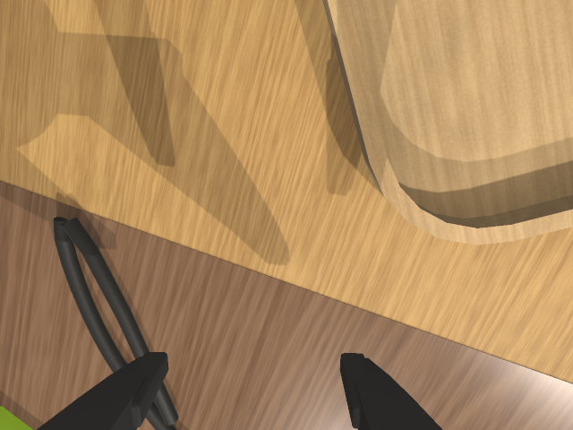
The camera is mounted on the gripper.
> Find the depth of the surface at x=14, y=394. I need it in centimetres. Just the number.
16.8
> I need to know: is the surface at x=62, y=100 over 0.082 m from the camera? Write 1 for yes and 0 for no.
1
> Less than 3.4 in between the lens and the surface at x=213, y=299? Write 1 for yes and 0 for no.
0
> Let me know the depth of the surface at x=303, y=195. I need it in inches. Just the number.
5.1
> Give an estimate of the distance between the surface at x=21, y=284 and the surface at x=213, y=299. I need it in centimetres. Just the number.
8.5
